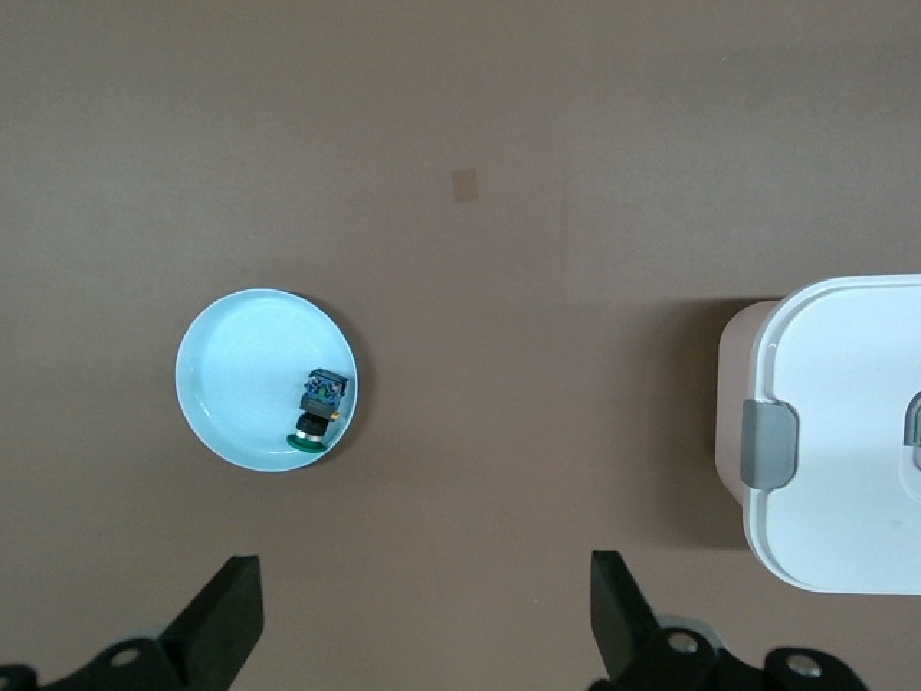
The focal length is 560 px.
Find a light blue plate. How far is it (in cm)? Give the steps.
Location: (238, 380)
Opposite edges: (174, 380), (357, 380)
Span in pixels = 357 - 174 = 183 px
True span ≈ 18.6 cm
Depth = focal length × true span / span in pixels = 560 × 18.6 / 183 = 56.9 cm
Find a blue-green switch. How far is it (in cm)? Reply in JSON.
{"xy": [318, 411], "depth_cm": 54.2}
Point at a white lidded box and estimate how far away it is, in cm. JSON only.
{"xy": [849, 434], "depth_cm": 39.9}
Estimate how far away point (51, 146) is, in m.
0.553
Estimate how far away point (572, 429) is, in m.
0.565
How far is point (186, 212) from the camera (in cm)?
55.5
